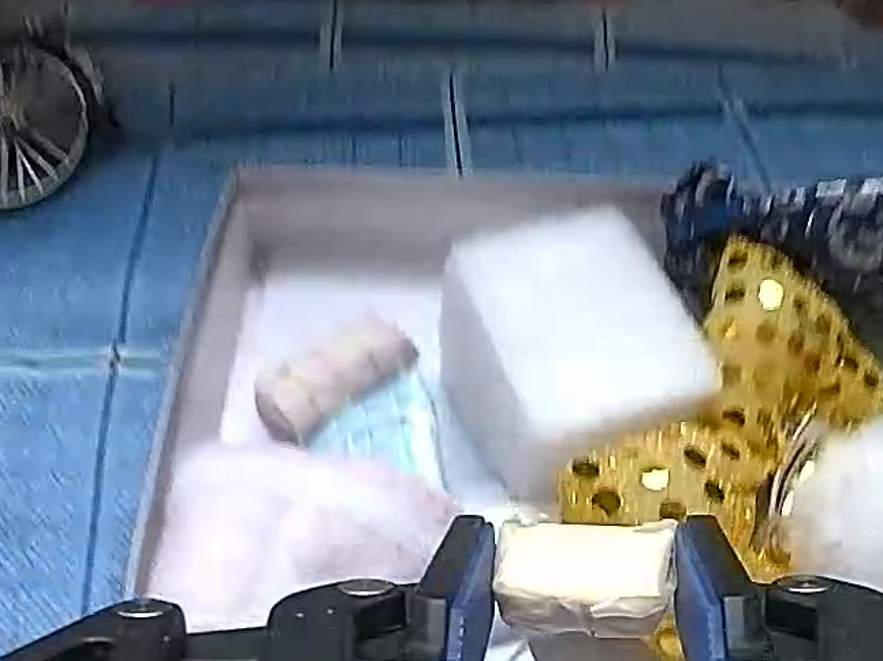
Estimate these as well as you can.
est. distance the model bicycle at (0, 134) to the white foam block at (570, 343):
9 inches
